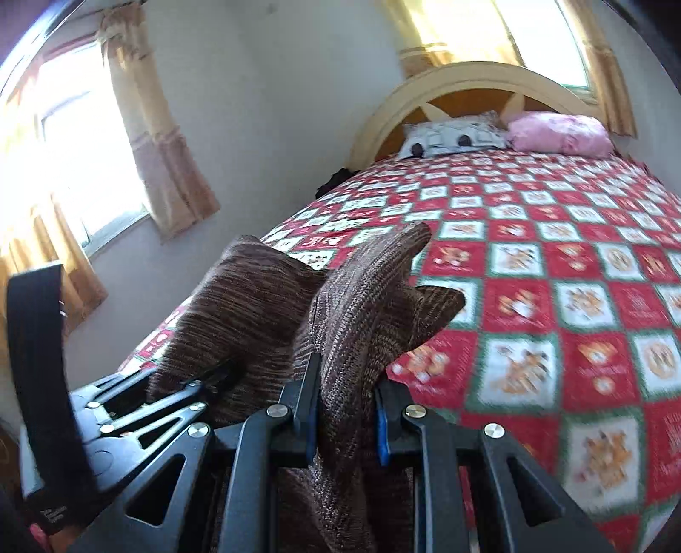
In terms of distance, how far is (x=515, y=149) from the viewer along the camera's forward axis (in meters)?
0.86

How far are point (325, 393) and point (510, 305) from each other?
0.24 meters

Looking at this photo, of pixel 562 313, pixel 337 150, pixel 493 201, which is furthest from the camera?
pixel 337 150

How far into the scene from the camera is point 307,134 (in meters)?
1.71

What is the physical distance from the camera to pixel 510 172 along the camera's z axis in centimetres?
63.1

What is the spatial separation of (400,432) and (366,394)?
0.081ft

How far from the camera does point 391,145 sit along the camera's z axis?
4.821 ft

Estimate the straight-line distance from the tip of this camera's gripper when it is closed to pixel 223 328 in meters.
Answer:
0.08

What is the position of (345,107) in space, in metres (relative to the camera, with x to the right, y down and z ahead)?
(0.017, -1.266, 1.467)

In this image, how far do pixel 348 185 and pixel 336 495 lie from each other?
1.14 metres

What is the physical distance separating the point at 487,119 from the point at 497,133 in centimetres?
15.7

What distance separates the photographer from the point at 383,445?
0.215ft

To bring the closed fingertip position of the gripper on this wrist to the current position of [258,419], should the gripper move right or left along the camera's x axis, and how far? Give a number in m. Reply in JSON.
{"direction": "left", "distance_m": 0.027}

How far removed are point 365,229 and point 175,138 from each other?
4.175ft

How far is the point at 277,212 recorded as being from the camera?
1.75m

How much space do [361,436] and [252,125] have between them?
198.4 centimetres

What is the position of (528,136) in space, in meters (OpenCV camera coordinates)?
(0.826, -0.696, 0.786)

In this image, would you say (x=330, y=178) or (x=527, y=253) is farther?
(x=330, y=178)

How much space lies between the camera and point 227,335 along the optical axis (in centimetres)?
15.0

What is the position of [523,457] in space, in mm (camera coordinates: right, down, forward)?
(48, 44, 47)

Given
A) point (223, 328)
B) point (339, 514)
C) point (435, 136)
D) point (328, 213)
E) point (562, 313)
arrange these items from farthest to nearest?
point (435, 136) → point (328, 213) → point (562, 313) → point (223, 328) → point (339, 514)

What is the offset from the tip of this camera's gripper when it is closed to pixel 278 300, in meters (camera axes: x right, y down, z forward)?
(-0.044, -0.031, 0.042)

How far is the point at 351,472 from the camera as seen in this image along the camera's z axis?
7.8 centimetres

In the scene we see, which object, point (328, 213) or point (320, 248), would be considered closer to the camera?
point (320, 248)

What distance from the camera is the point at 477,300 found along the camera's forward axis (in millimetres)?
269

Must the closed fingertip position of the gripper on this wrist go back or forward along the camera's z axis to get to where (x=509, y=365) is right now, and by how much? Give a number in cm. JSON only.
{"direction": "forward", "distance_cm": 6.1}
